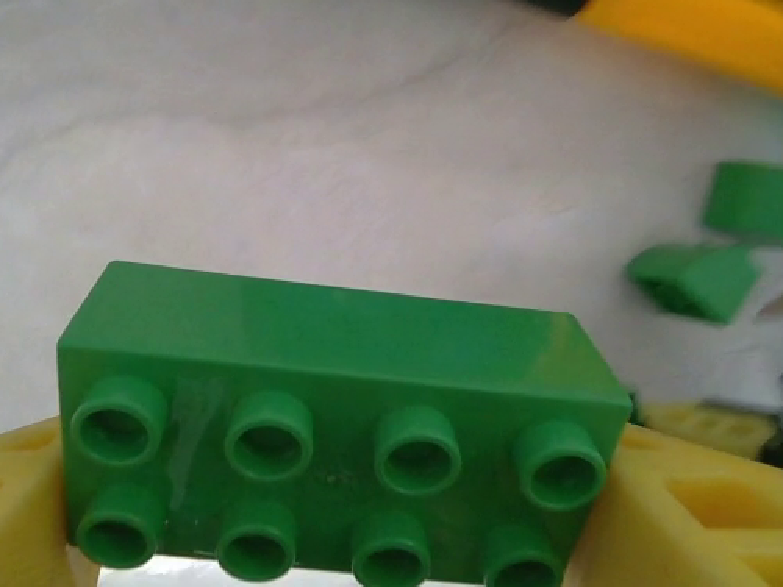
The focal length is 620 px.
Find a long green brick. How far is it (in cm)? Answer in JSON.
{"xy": [339, 439], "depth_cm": 6.7}
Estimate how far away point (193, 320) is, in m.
0.071
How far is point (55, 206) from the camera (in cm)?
20.8
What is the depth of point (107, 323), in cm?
6.9
